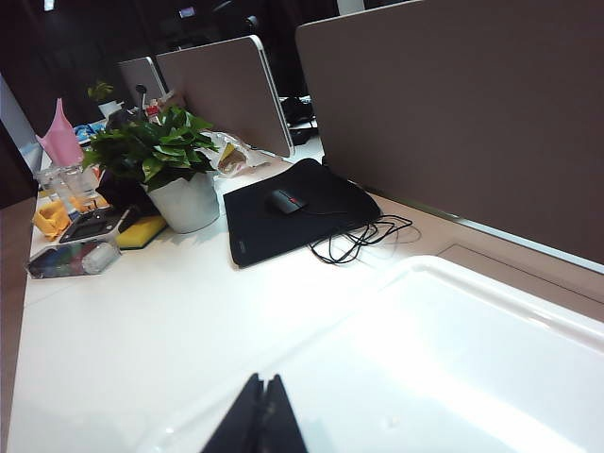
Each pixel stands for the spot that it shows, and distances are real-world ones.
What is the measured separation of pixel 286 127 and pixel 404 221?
1.648 feet

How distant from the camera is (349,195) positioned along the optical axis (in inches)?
33.79

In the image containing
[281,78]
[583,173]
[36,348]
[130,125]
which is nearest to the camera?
[583,173]

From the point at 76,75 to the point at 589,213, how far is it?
424.0 centimetres

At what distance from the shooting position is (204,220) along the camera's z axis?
3.122ft

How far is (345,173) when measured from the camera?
0.93 metres

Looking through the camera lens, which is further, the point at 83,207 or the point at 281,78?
the point at 281,78

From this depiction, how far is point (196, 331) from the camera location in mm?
633

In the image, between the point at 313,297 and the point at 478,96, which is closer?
the point at 478,96

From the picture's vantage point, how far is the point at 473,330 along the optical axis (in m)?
0.47

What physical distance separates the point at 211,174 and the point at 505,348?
70.5 centimetres

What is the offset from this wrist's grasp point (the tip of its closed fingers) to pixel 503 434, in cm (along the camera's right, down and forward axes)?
(17.3, 13.9, 26.6)

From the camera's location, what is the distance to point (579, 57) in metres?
0.42

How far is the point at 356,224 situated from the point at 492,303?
12.11 inches

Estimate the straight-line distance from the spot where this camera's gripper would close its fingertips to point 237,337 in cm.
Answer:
52.4

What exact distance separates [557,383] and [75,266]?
0.89m

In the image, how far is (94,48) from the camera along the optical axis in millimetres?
3784

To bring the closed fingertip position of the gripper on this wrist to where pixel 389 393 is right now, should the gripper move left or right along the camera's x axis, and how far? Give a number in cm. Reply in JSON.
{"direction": "right", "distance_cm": 9.0}

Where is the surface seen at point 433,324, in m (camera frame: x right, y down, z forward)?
(0.145, 0.114, 0.494)

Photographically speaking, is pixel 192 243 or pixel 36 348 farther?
pixel 192 243

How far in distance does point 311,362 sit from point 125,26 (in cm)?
416.5

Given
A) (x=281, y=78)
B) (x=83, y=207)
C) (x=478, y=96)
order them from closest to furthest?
(x=478, y=96)
(x=83, y=207)
(x=281, y=78)

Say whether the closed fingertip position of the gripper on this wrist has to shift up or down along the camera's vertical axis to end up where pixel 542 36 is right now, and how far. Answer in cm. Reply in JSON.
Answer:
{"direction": "up", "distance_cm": 23.2}

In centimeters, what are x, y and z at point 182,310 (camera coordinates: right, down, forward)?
(-20.1, 13.7, 69.4)

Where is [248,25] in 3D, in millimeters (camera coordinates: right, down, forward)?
(-172, -583, 1262)

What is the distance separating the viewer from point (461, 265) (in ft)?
1.98

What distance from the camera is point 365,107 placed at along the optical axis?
756 millimetres
